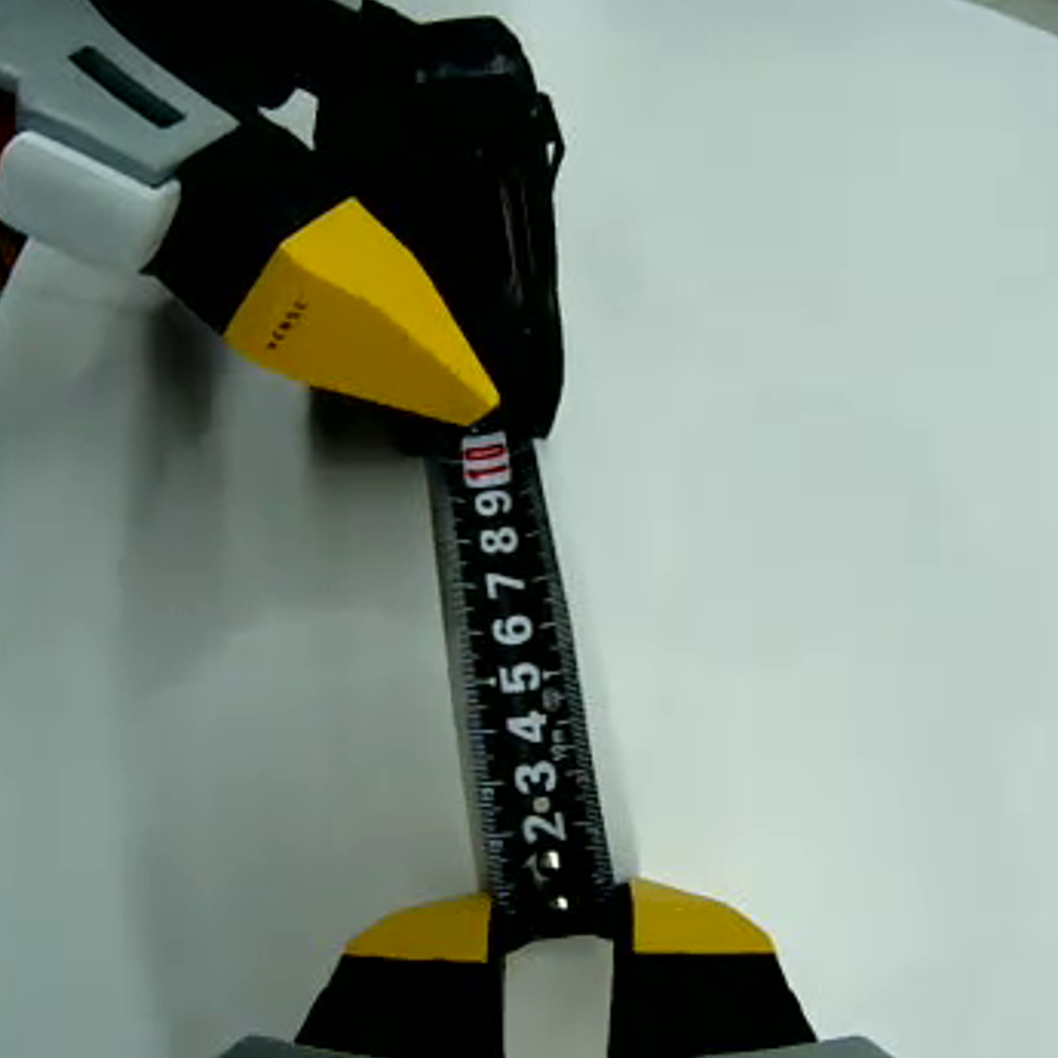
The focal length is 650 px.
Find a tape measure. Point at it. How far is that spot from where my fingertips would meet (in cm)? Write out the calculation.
Where the fingertips would meet: pixel (580, 857), depth ≈ 12.5 cm
Tape measure: pixel (510, 642), depth ≈ 12.0 cm
Ahead = object depth − fingertip depth = 12.0 − 12.5 = -0.5 cm
Right of the fingertips ≈ -1.3 cm
Down from the fingertips ≈ -4.7 cm
Total distance = √(ahead² + right² + down²) = √((-0.5)² + (-1.3)² + (-4.7)²) = 4.9 cm
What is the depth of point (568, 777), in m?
0.113
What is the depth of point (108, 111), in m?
0.061
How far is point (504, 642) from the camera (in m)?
0.120
